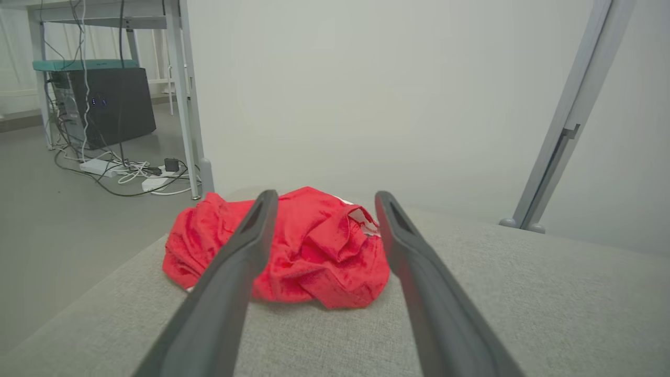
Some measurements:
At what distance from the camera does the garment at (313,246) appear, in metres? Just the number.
0.276
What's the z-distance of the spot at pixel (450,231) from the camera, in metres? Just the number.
0.377
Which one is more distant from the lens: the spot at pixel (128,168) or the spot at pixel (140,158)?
spot at pixel (140,158)
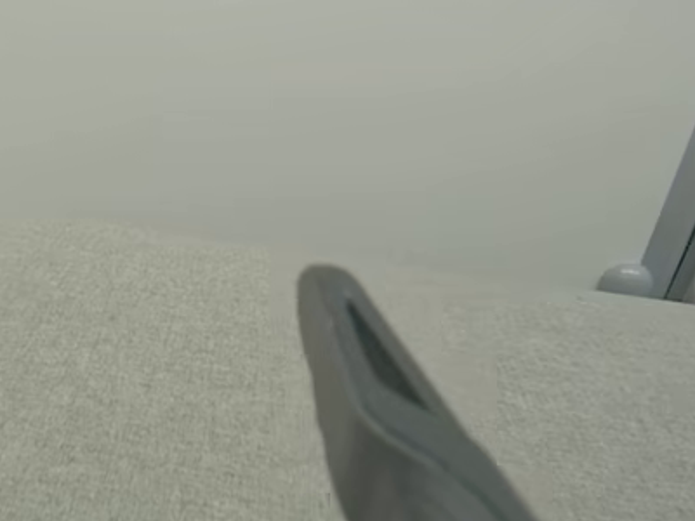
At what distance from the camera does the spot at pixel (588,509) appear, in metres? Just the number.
0.282
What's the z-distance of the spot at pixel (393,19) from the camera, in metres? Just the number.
0.647
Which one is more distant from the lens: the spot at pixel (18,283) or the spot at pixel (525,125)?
spot at pixel (525,125)
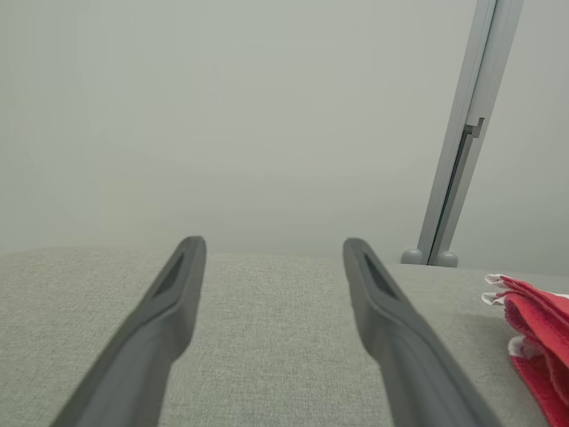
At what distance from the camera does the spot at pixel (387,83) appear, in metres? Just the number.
0.607
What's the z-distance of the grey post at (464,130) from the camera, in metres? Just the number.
0.643
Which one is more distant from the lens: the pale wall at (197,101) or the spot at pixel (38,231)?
spot at pixel (38,231)
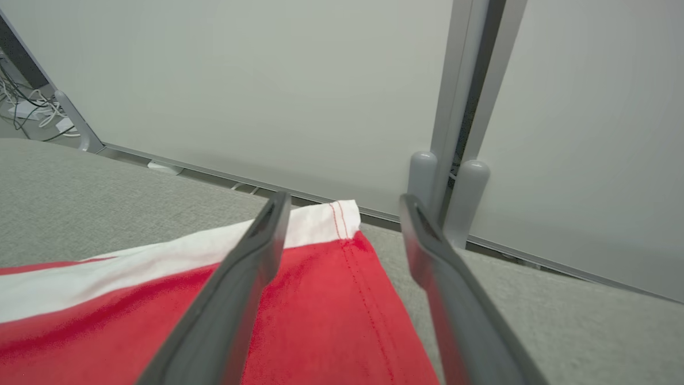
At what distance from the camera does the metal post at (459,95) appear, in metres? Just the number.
0.324
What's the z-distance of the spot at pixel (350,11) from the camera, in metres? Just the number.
0.305
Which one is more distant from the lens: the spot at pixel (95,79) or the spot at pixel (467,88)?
spot at pixel (95,79)
